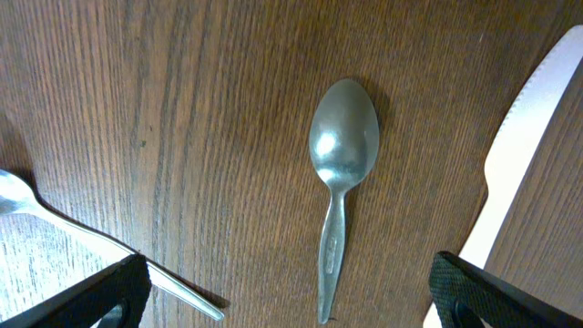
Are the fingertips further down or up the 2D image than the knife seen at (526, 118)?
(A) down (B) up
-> A
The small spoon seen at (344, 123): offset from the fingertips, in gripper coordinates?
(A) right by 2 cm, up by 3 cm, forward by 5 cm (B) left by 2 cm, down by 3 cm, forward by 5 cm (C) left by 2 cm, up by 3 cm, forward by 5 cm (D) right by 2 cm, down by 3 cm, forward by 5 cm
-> A
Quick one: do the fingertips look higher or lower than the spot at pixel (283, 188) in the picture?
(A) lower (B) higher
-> A
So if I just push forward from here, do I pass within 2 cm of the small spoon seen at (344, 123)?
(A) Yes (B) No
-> B
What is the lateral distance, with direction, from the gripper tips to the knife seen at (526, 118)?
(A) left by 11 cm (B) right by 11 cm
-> B
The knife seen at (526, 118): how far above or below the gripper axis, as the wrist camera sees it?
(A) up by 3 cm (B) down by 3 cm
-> A
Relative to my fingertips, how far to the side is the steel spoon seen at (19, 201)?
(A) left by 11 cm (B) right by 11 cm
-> A
